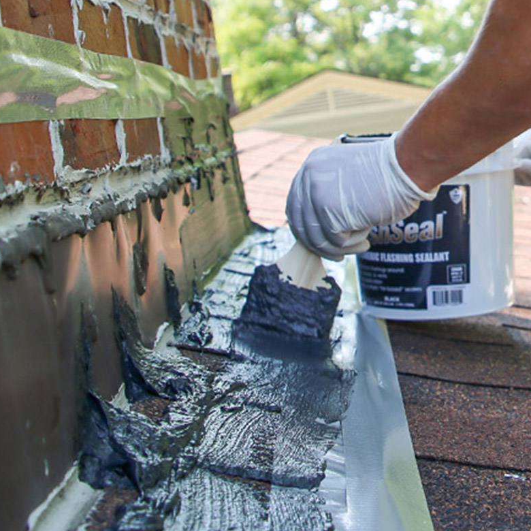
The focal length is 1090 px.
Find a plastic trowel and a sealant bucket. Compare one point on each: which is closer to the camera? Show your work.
Plastic trowel: at (292, 296), depth ≈ 108.6 cm
Sealant bucket: at (446, 248), depth ≈ 120.4 cm
Compare the depths: 108.6 < 120.4
Closer to the camera: plastic trowel
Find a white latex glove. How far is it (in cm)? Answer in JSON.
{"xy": [350, 196], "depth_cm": 107.6}
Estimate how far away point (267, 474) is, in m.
0.81
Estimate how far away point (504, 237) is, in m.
1.24
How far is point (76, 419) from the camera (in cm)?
78.9
